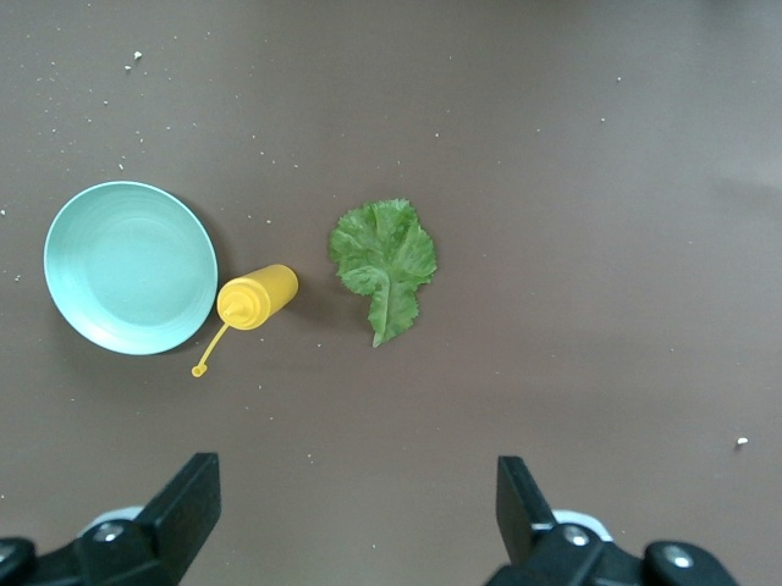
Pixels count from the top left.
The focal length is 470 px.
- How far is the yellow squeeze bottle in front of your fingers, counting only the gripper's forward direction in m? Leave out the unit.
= 0.251
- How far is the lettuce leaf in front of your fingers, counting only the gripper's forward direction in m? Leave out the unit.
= 0.390
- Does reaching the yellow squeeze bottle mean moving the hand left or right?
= left
